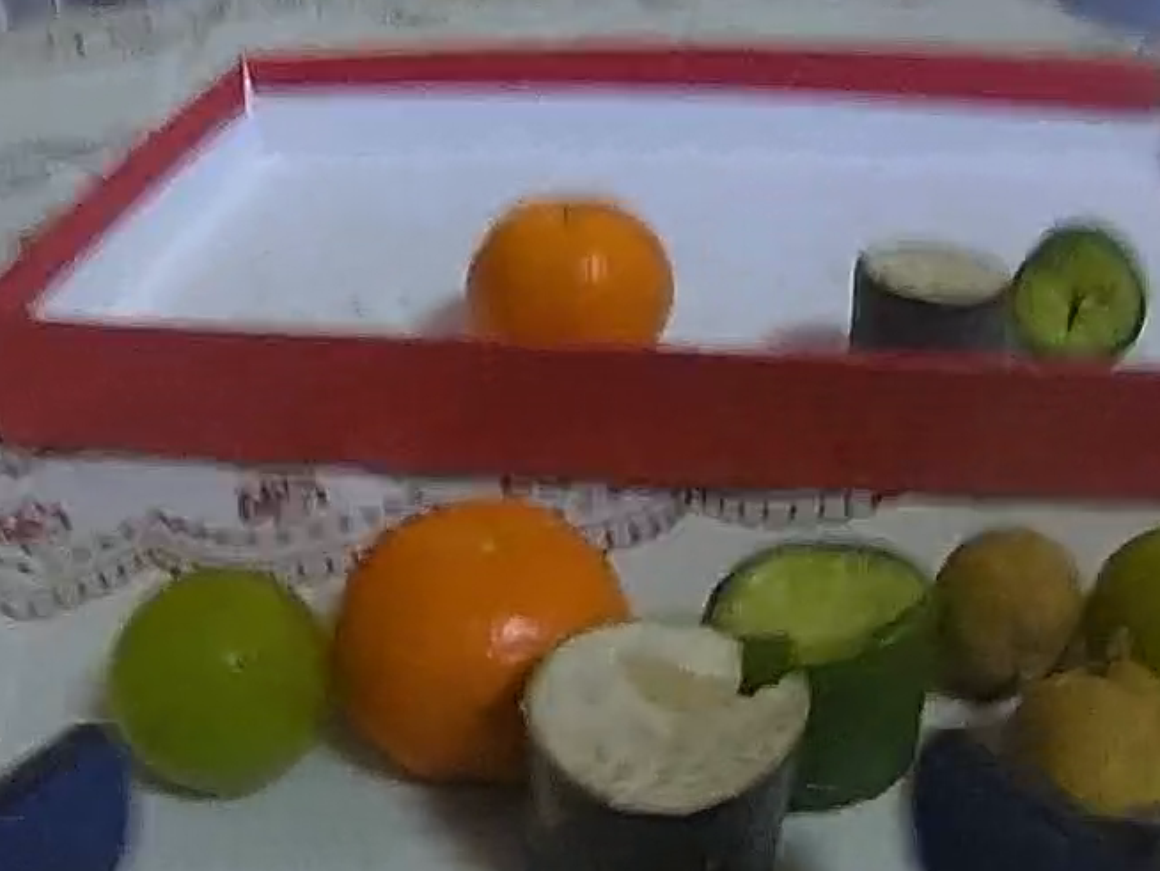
The width of the round green fruit is 1.4 inches.
In terms of distance to the camera, between the round green fruit and the shallow red box lid the larger belongs to the shallow red box lid.
The dark-skinned cane stub sits 9.8 inches from the camera.
A straight line from the round green fruit at (219, 682) to the shallow red box lid at (697, 430) would be 4.1 inches long.
